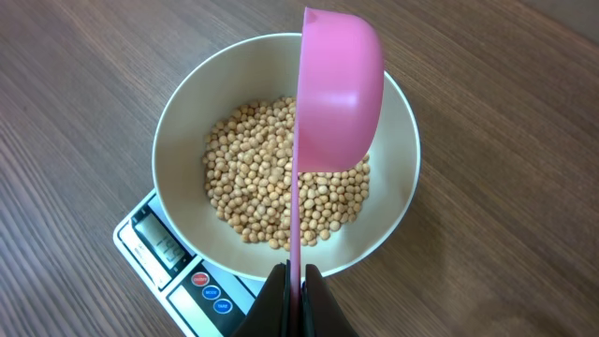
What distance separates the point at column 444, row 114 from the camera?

11.9 inches.

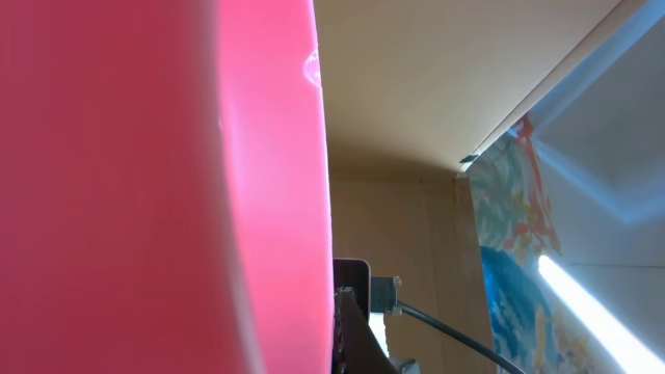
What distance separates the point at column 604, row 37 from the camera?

19.0 inches.

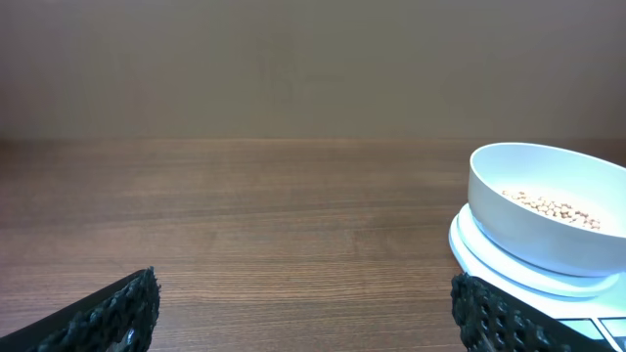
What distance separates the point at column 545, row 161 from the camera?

14.3 inches.

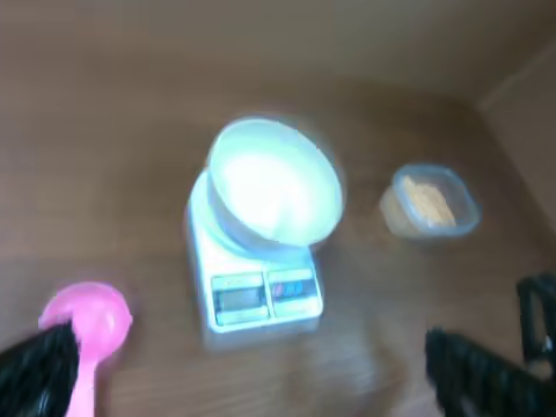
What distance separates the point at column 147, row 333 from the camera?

14.9 inches.

